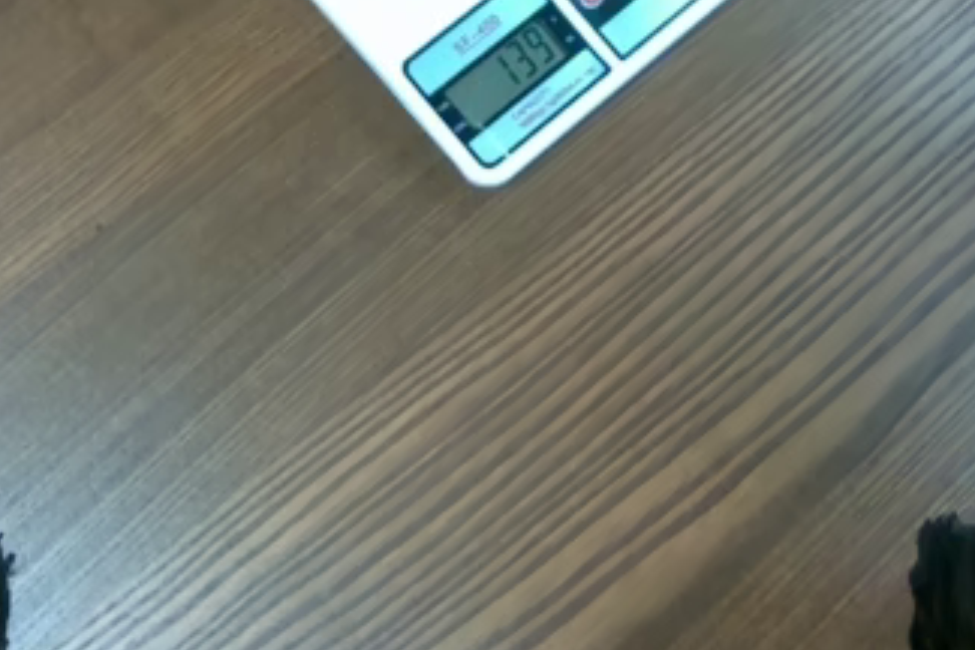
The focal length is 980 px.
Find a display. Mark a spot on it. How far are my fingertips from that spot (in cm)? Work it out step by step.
Where the fingertips would meet: pixel (472, 564), depth ≈ 9.5 cm
Display: pixel (528, 52), depth ≈ 39.5 cm
Ahead = object depth - fingertip depth = 39.5 - 9.5 = 30.0 cm
Right of the fingertips ≈ 1.9 cm
Down from the fingertips ≈ -10.1 cm
Total distance = sqrt(ahead^2 + right^2 + down^2) = sqrt(30.0^2 + 1.9^2 + (-10.1)^2) = 31.7 cm
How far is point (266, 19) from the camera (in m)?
0.414
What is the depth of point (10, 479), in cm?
37.0
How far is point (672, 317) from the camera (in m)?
0.396
